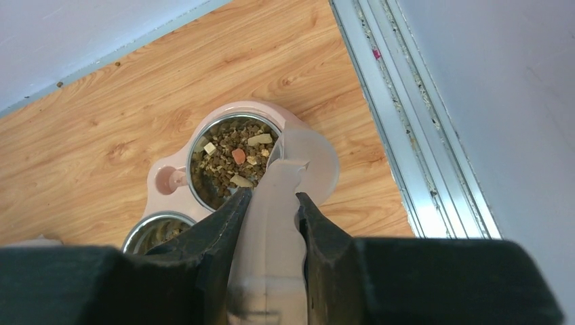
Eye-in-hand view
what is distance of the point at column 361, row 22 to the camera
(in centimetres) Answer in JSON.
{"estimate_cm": 36.5}

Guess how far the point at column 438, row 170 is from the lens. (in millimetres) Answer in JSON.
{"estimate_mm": 315}

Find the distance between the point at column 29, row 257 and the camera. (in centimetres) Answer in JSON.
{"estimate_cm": 3.4}

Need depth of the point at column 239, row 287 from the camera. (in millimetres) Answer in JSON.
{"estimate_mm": 89}

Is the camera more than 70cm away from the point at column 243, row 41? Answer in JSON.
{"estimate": false}

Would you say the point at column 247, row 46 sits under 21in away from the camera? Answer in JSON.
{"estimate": true}

